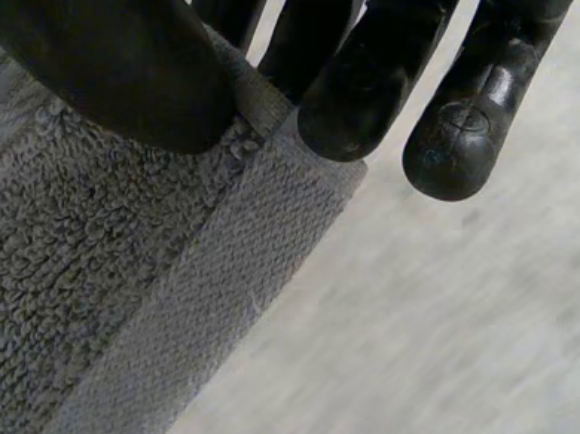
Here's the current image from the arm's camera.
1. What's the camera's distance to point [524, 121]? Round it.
Point [524, 121] sits about 57cm away.
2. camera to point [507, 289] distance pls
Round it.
Depth: 54cm.
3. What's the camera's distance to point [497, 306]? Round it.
It's about 54cm away.
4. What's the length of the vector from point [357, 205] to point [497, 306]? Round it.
Roughly 16cm in a straight line.
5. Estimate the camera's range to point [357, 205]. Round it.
Somewhere near 55cm.
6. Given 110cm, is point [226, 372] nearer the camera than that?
Yes
